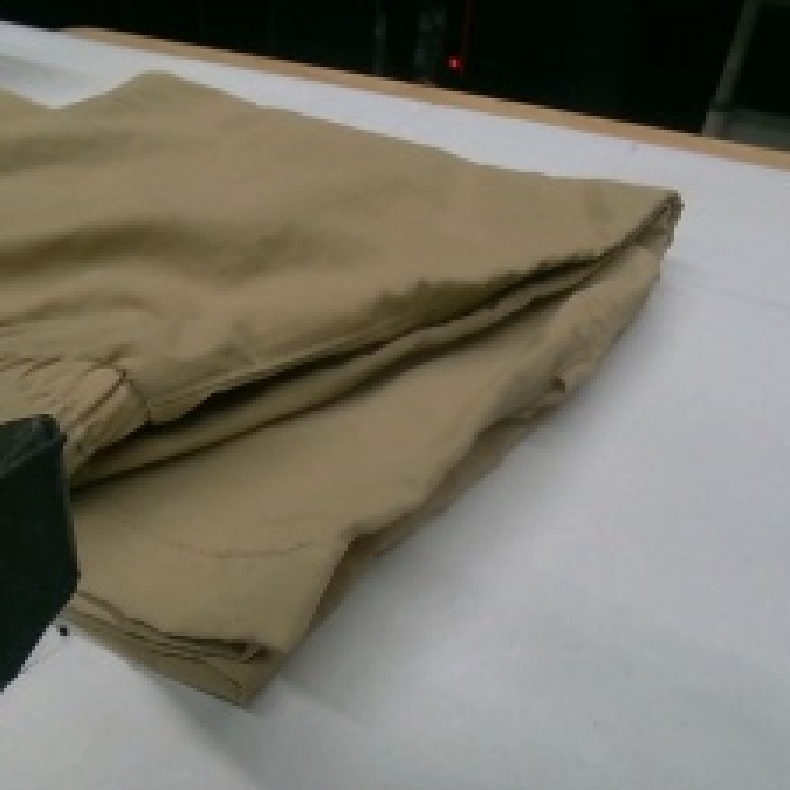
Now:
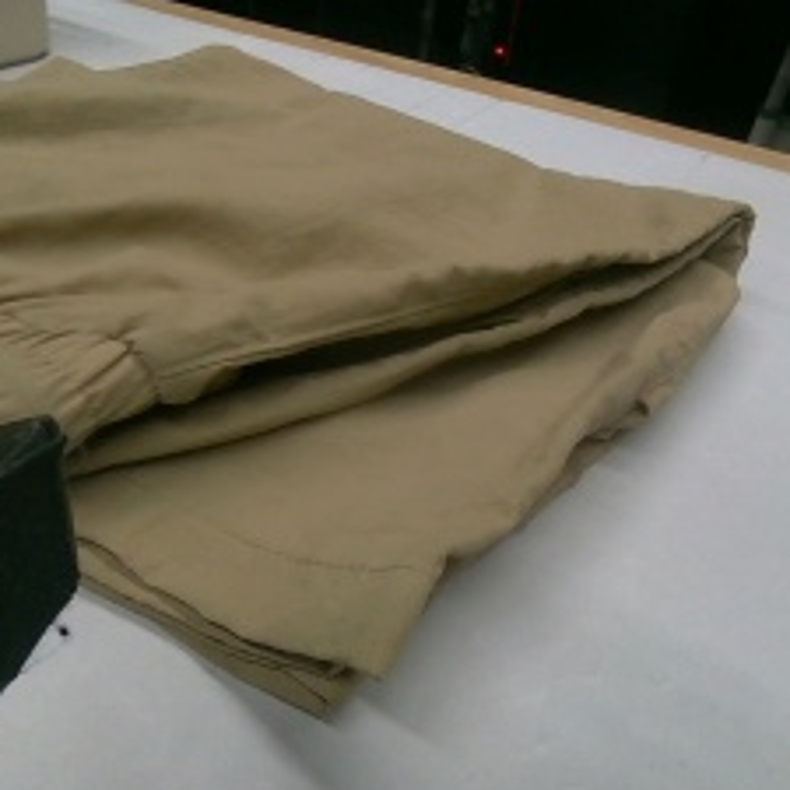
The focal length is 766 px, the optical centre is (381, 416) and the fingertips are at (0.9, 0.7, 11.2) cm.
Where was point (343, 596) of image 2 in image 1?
[253, 580]
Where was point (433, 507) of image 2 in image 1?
[343, 489]
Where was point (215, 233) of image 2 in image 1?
[172, 250]
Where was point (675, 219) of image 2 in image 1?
[613, 210]
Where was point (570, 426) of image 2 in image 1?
[482, 404]
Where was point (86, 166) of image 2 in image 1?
[34, 197]
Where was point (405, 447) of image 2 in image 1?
[326, 439]
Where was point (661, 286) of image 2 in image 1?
[597, 272]
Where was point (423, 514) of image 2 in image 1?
[333, 497]
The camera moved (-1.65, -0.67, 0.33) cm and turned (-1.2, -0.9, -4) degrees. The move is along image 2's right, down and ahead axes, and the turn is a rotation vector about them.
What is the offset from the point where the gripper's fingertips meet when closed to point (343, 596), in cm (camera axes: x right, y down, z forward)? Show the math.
In image 1: (253, 580)
Lens distortion: small
Corrected for the turn = (253, 580) rotated by (1.2, 0.9, 4) degrees = (255, 554)
Parallax in x = 255 - 343 = -88 px
Pixels from centre = 255 - 381 = -126 px
Depth = (focal length * move right - pixels from centre * move ahead) / parallax = (766 * (-1.65) - (-126) * 0.33) / (-88) = (-1263.9 - (-41.58)) / (-88) = -1222.32 / (-88) = 13.9 cm
Right of the camera = (x - centre x) * depth / focal length = (343 - 381) * 13.9 / 766 = -0.7 cm
Down from the camera = (y - centre y) * depth / focal length = (596 - 416) * 13.9 / 766 = 3.3 cm
Offset = (right, down, depth) - fingertips = (-0.7, 3.3, 13.9) - (0.9, 0.7, 11.2) = (-1.6, 2.6, 2.7) cm
Would the fingertips close on that exact spot? no
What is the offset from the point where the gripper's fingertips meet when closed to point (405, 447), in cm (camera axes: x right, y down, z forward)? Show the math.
In image 1: (326, 439)
Lens distortion: small
Corrected for the turn = (326, 439) rotated by (1.2, 0.9, 4) degrees = (337, 419)
Parallax in x = 337 - 405 = -68 px
Pixels from centre = 337 - 381 = -44 px
Depth = (focal length * move right - pixels from centre * move ahead) / parallax = (766 * (-1.65) - (-44) * 0.33) / (-68) = (-1263.9 - (-14.52)) / (-68) = -1249.38 / (-68) = 18.4 cm
Right of the camera = (x - centre x) * depth / focal length = (405 - 381) * 18.4 / 766 = 0.6 cm
Down from the camera = (y - centre y) * depth / focal length = (447 - 416) * 18.4 / 766 = 0.7 cm
Offset = (right, down, depth) - fingertips = (0.6, 0.7, 18.4) - (0.9, 0.7, 11.2) = (-0.3, 0.0, 7.2) cm
Would the fingertips close on that exact spot? no
